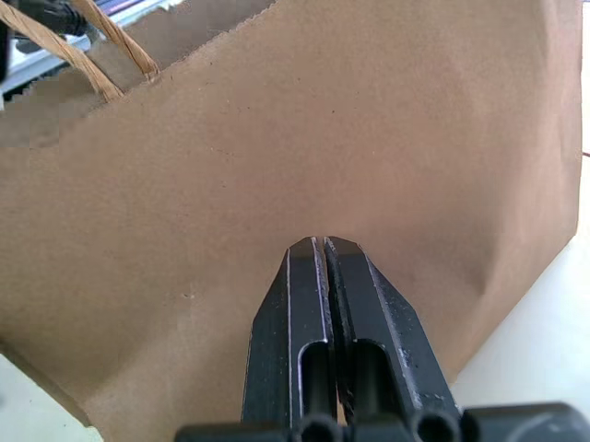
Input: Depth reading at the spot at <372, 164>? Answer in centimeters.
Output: Approximately 10.0cm.
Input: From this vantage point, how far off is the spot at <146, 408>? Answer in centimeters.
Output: Approximately 9.9cm.
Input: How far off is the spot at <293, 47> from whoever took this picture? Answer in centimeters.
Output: Approximately 8.9cm.
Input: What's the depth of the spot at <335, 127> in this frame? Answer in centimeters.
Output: Approximately 9.6cm.
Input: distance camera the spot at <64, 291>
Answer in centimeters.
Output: Approximately 8.6cm.
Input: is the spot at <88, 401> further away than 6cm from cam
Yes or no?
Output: Yes.
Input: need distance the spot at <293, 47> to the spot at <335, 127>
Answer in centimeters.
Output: Approximately 2.2cm.
